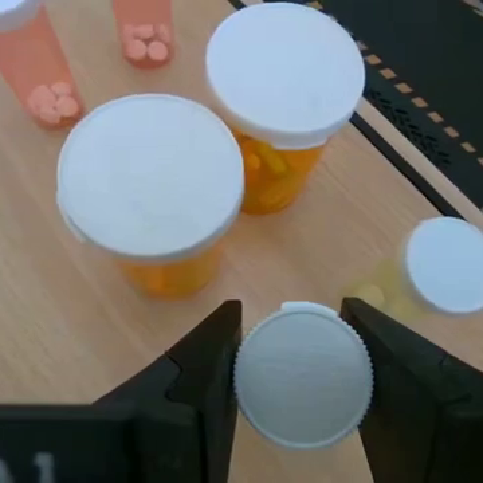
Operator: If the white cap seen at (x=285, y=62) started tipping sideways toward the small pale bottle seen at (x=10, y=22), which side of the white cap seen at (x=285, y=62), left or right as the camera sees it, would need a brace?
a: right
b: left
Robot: b
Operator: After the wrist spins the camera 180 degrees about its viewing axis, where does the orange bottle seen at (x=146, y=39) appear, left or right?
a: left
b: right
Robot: b
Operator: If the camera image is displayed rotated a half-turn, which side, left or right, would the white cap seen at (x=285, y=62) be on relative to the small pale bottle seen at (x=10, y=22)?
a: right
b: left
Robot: b
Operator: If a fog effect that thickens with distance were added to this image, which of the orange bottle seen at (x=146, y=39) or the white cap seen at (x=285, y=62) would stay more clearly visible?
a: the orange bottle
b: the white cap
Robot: b
